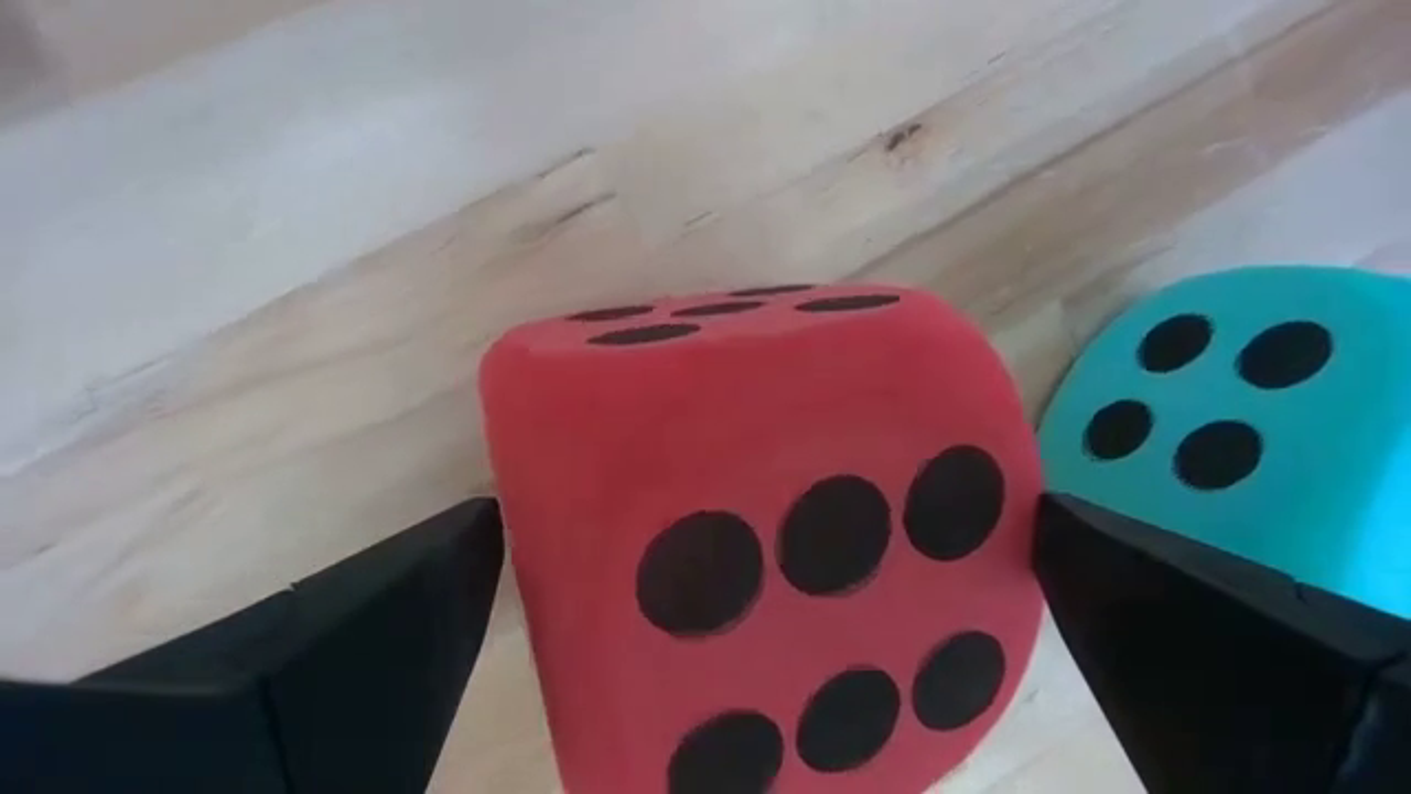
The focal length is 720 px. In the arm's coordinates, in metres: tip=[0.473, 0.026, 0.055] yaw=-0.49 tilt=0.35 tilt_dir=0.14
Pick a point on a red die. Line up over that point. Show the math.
Red die: pixel (770, 550)
Where the gripper would land: (775, 528)
Offset right in the image ≈ -0.008 m
Offset up in the image ≈ 0.004 m
Image right, in the arm's axes = (cos(yaw), sin(yaw)) = (cos(-0.49), sin(-0.49)) = (0.882, -0.471)
Image up, in the arm's axes = (-sin(yaw), cos(yaw)) = (0.471, 0.882)
Move = offset right × image right + offset up × image up = -0.008 × (0.882, -0.471) + 0.004 × (0.471, 0.882) = (-0.005, 0.007) m
Goal = tip + move = (0.473, 0.026) + (-0.005, 0.007) = (0.468, 0.033) m
Distance to move = √((-0.005)² + 0.007²) = 0.009 m
Already lined up (within 0.02 m)? 0.009 < 0.02, so yes
